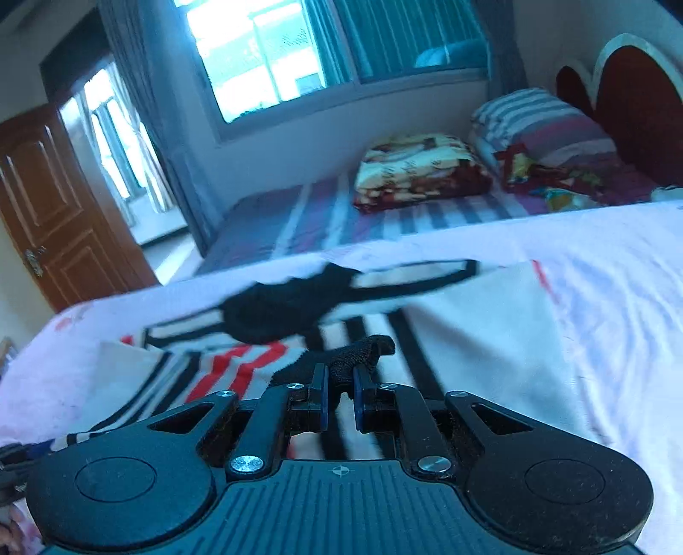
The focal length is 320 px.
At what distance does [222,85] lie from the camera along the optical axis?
5.069 feet

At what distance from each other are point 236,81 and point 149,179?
7.423 ft

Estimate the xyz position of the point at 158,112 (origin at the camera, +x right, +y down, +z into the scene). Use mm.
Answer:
(-1022, -1020, 1338)

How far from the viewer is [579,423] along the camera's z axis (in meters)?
0.144

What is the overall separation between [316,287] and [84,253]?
2.275m

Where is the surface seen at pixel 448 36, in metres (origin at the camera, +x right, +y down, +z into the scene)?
(0.643, -1.561, 1.369)

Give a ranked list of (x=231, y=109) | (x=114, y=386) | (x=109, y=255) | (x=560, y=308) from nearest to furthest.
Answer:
(x=560, y=308)
(x=114, y=386)
(x=231, y=109)
(x=109, y=255)

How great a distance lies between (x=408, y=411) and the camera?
0.079 m

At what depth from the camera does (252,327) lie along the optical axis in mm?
325

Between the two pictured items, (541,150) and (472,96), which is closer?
(541,150)

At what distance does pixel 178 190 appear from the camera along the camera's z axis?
163.6cm

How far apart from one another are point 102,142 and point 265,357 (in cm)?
440.0

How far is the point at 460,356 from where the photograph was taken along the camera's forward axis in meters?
0.217

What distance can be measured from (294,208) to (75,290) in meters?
1.650

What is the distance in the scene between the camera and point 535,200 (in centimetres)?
91.8

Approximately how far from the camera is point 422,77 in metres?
1.395

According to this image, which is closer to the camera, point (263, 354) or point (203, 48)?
point (263, 354)

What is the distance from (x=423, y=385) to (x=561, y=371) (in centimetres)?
10.1

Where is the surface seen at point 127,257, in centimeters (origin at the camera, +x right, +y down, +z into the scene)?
(-170.4, -29.8, 210.1)

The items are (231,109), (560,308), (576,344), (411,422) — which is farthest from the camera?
(231,109)

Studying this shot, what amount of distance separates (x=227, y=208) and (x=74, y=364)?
1.619 meters

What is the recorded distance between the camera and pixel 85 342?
417 mm

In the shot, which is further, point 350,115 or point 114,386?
point 350,115
